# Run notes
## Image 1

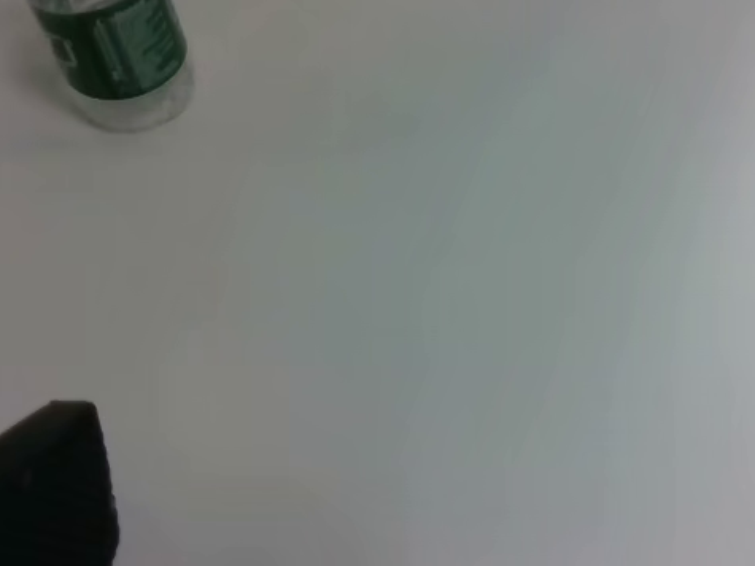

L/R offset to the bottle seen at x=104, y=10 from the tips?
14.6 cm to the left.
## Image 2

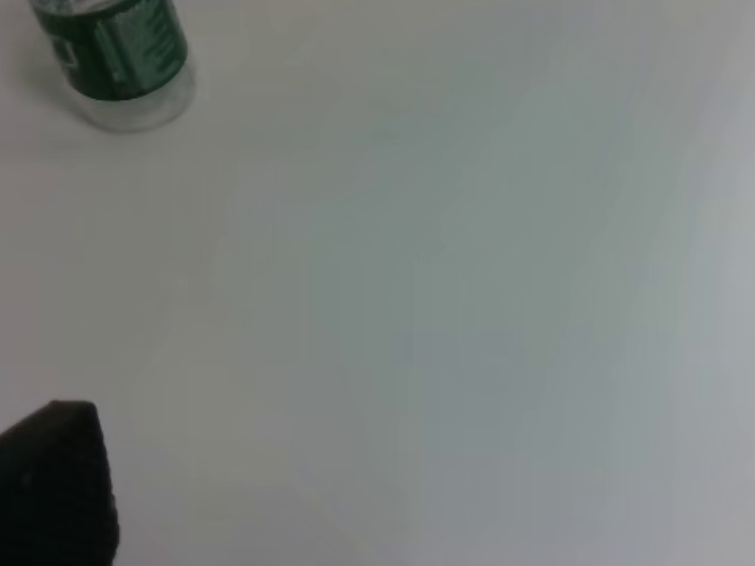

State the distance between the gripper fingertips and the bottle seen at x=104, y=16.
32.7 cm.
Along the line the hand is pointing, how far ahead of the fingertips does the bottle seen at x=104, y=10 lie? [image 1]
29.1 cm.
